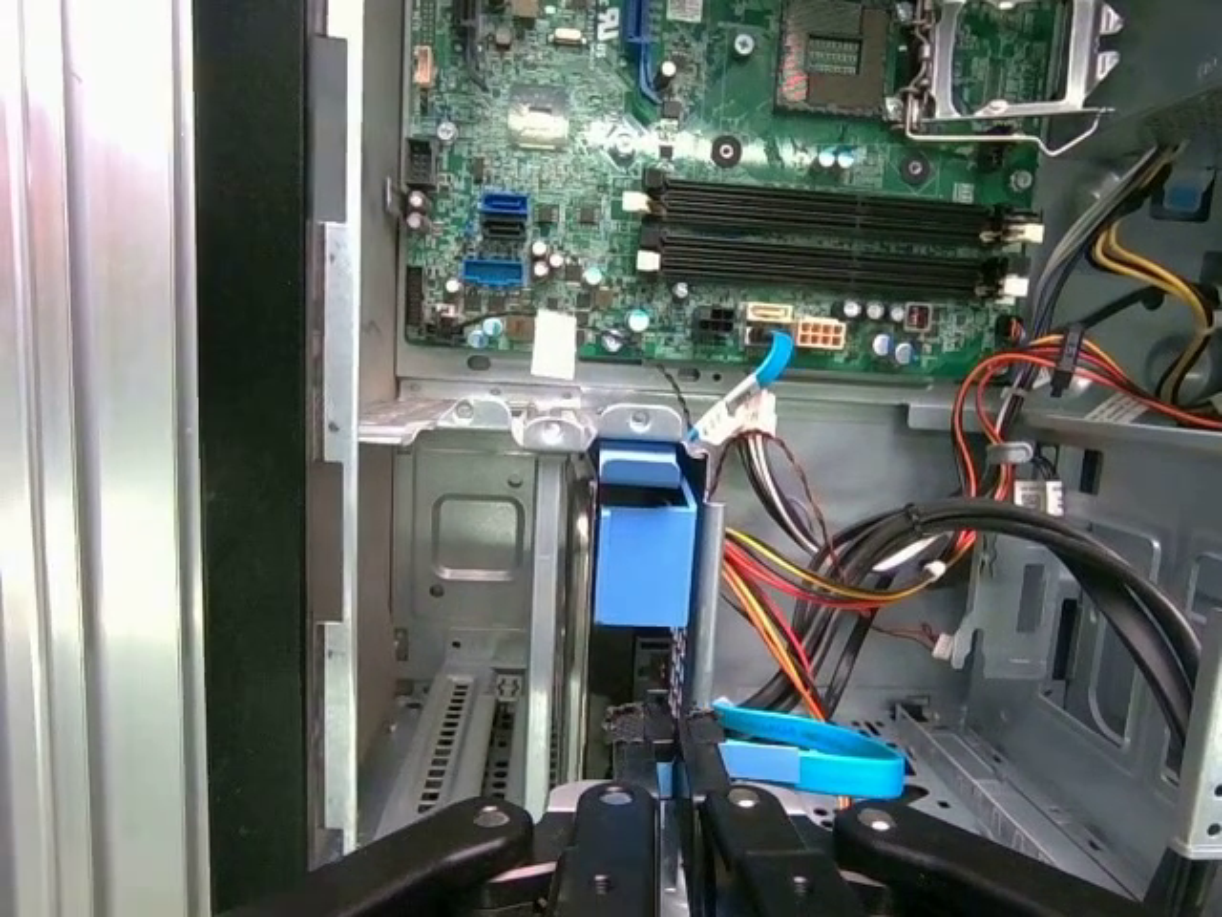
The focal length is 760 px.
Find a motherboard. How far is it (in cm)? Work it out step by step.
Location: (690, 176)
Edges: (403, 163), (1032, 195)
Apparent span = √((1032 - 403)² + (195 - 163)²) = 630 px
True span ≈ 24.3 cm
Distance = focal length × true span / apparent span = 760 × 24.3 / 630 = 29.3 cm
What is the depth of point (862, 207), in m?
0.29
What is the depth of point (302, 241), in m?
0.13
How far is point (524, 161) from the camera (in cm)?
28.1
